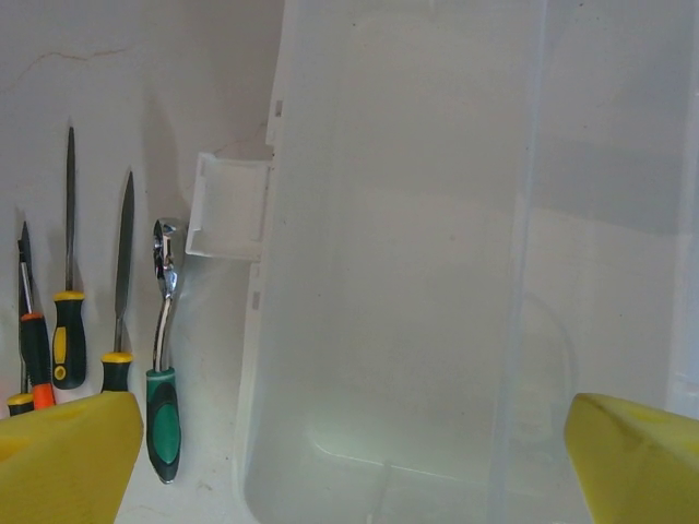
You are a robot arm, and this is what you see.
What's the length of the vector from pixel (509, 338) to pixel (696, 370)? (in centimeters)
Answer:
About 8.2 cm
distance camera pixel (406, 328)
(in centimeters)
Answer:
About 22.4 cm
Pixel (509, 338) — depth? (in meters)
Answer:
About 0.212 m
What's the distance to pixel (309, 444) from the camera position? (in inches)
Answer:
About 9.2 in
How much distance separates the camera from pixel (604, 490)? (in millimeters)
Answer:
About 82 mm
